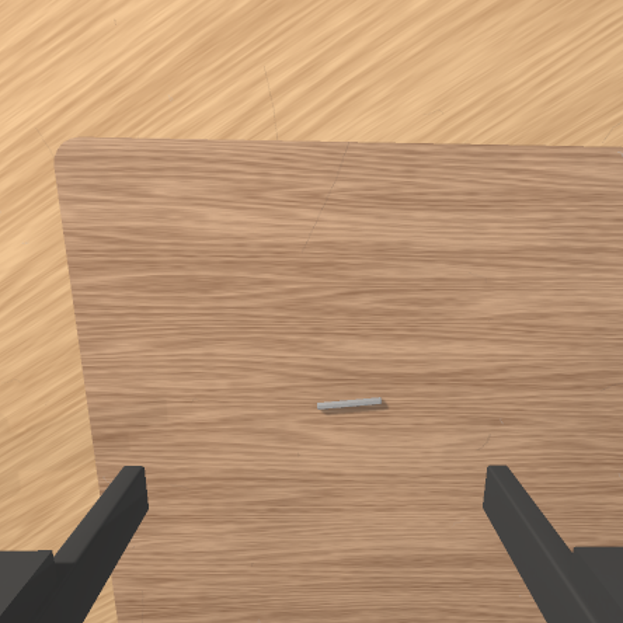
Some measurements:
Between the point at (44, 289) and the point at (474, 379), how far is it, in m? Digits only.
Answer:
0.222
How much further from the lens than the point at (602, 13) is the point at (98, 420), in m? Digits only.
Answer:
0.043
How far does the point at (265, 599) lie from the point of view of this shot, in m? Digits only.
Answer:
0.257
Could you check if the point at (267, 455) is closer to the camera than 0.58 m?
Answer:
yes
